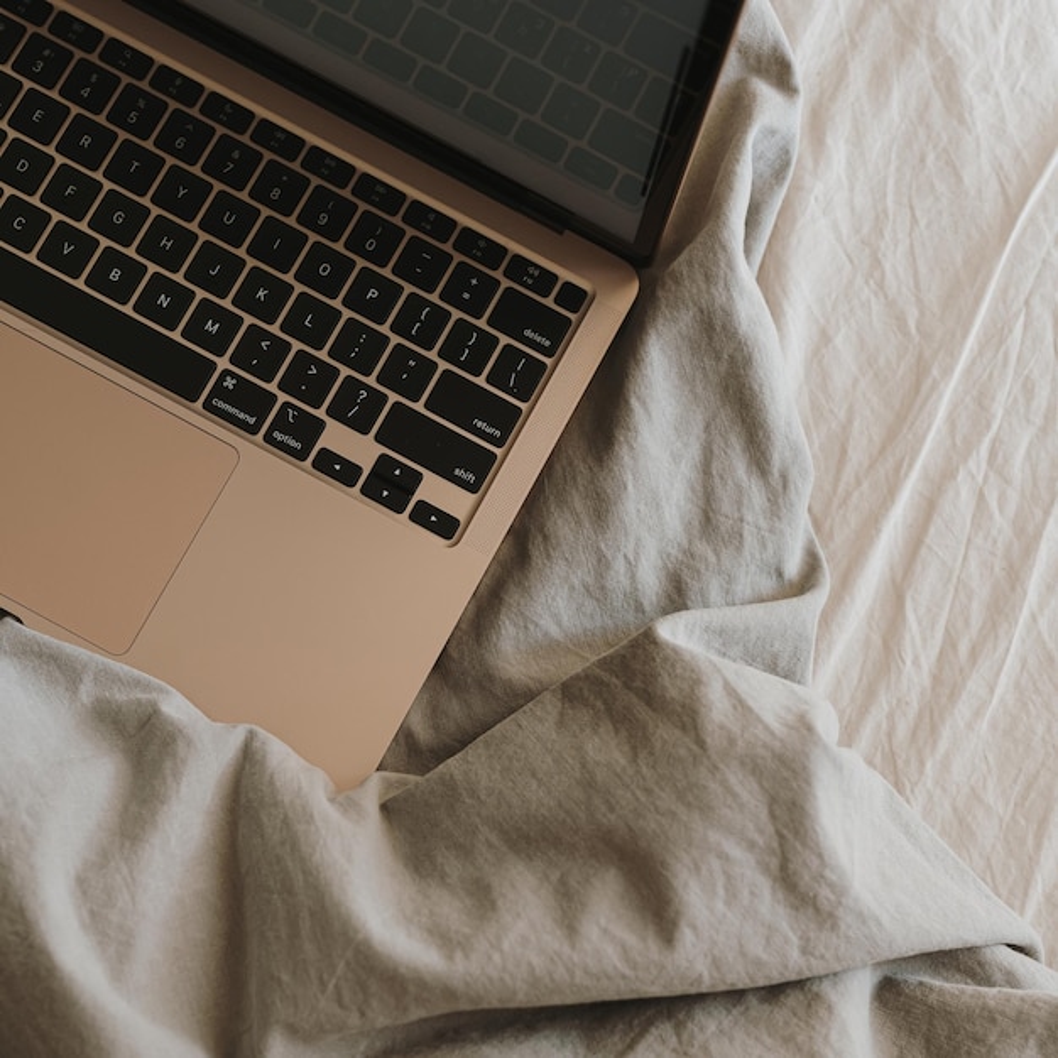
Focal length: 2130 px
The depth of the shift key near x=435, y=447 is 29.0 in.
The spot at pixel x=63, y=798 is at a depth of 27.1 in.
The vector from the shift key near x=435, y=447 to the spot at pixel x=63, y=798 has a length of 6.8 in.
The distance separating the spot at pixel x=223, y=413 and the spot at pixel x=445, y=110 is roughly 5.1 in.
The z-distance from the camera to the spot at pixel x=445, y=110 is 29.1 in.
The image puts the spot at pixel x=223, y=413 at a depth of 28.9 in.
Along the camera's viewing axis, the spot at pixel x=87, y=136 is 29.6 in out.
